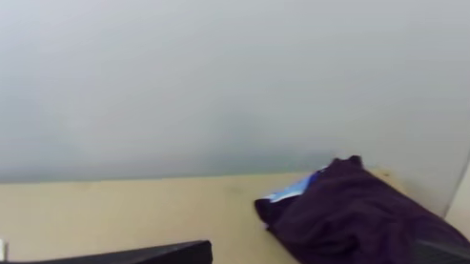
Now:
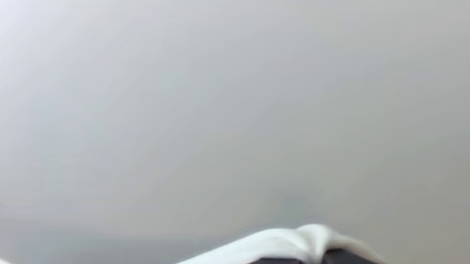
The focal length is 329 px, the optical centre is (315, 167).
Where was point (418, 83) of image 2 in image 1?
out of view
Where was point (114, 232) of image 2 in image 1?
[65, 45]
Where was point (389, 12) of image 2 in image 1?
out of view
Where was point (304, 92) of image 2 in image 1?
out of view
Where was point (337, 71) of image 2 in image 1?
out of view
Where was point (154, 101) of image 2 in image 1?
out of view
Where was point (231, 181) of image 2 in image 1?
out of view
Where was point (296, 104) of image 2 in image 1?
out of view
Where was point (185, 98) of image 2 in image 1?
out of view
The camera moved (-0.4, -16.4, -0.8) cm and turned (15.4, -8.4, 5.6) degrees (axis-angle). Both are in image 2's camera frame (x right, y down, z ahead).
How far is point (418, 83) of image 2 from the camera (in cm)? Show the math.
Same point in image 1: out of view, so can't triangulate
Estimated depth ≈ 51.7 cm
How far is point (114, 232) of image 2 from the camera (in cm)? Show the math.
Same point in image 1: (65, 45)
Lens distortion: too large to triangulate
Estimated depth ≈ 51.4 cm
